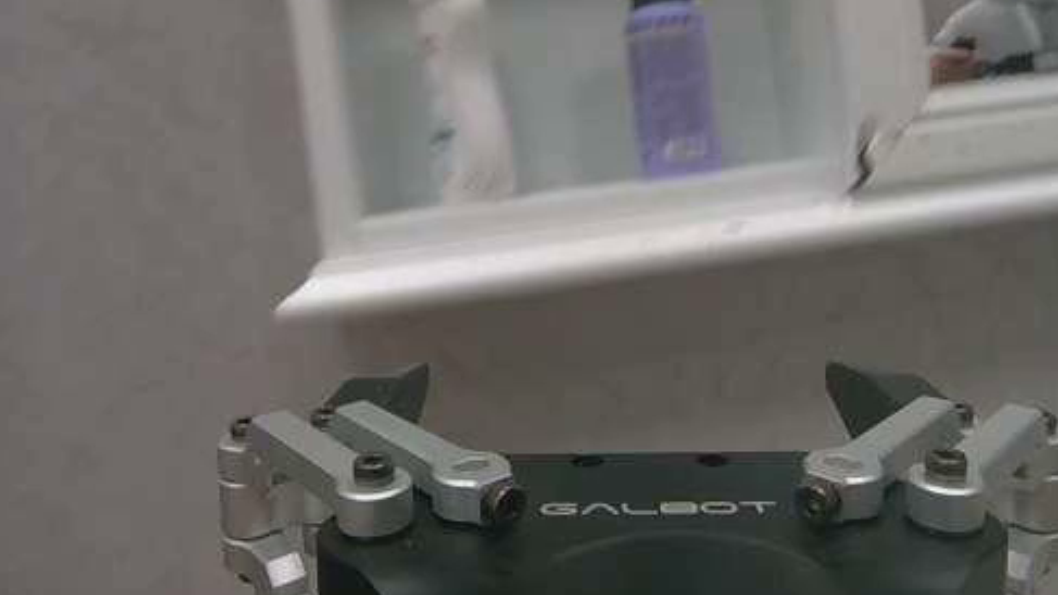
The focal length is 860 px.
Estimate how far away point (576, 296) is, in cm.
54.8
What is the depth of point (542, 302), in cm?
54.5
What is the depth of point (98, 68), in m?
0.518
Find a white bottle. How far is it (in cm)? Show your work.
Location: (457, 66)
Edges: (427, 68), (492, 59)
Size in the image = √((492 - 427)² + (68 - 59)²) = 66 px
Actual size ≈ 3.5 cm
Distance = focal length · actual size / size in the image = 860 · 3.5 / 66 = 45.6 cm
